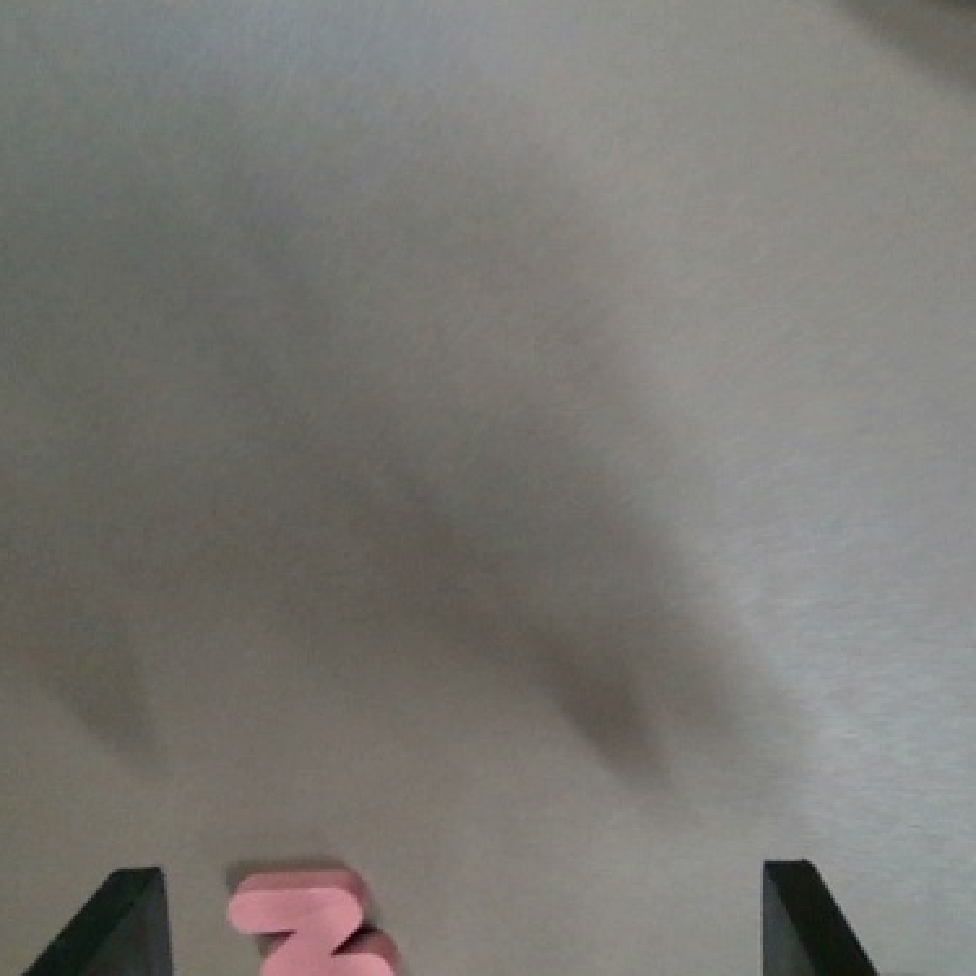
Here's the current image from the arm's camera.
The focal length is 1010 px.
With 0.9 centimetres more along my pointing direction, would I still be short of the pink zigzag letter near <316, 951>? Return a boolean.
True
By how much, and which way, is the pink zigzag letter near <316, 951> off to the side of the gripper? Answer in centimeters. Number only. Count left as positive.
2.9
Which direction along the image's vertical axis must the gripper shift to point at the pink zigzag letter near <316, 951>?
down
